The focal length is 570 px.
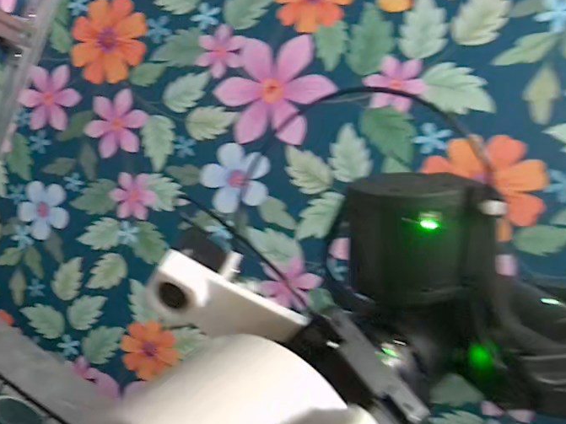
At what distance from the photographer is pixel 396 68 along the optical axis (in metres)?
0.798

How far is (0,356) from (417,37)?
64.5 centimetres

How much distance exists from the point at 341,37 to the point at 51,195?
1.486 ft

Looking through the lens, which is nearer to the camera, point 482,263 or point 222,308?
point 222,308

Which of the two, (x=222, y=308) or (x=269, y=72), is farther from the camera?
(x=269, y=72)

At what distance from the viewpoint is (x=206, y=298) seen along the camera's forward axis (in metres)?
0.333

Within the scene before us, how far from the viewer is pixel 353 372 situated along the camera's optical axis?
0.301 m

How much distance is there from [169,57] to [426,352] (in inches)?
23.04

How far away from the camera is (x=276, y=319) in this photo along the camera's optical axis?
33.5 centimetres

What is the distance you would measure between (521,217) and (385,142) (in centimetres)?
16.0

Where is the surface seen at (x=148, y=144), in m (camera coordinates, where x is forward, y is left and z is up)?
(0.830, 0.192, 0.093)

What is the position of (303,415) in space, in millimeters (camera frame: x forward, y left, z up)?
(214, -6, -67)

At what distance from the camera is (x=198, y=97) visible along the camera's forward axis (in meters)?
0.820

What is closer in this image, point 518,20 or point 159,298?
point 159,298

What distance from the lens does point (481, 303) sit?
0.371 m

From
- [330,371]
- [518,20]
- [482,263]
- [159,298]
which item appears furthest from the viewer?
[518,20]

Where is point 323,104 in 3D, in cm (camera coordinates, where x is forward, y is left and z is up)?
(80.8, -4.1, 12.6)

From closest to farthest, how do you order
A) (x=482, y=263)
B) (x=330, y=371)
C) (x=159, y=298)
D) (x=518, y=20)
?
(x=330, y=371)
(x=159, y=298)
(x=482, y=263)
(x=518, y=20)

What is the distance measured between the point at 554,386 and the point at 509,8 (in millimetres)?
525

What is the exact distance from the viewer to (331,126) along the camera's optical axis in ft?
2.648

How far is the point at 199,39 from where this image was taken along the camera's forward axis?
0.818 meters

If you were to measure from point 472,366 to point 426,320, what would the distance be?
3.6 cm

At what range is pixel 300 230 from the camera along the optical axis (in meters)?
0.816
